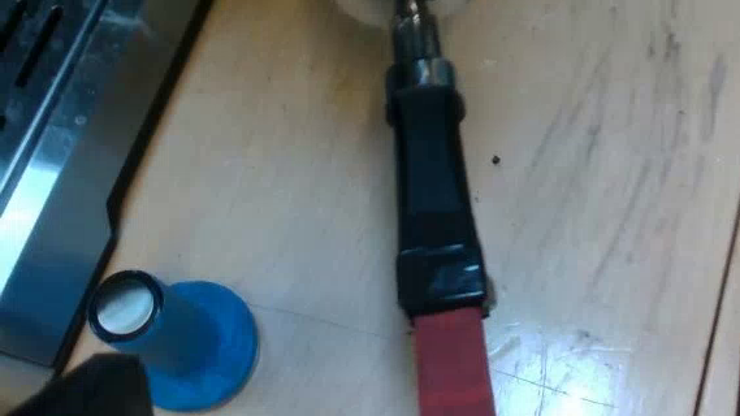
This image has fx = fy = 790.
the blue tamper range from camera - 27.6 centimetres
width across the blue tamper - 4.8 centimetres
